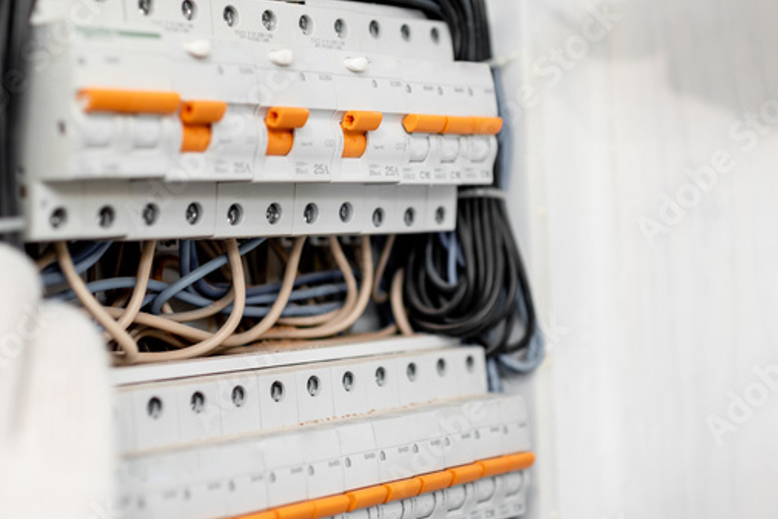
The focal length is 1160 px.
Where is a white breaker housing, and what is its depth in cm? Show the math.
Position in the image: (239, 83)
Edges: (26, 107), (498, 125)
Size in pixels = √((498 − 26)² + (125 − 107)²) = 472 px
True size ≈ 18.5 cm
Depth = focal length × true size ÷ size in pixels = 1160 × 18.5 ÷ 472 = 45.5 cm
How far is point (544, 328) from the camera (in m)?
0.55
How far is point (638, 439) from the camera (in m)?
0.57
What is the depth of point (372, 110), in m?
0.48
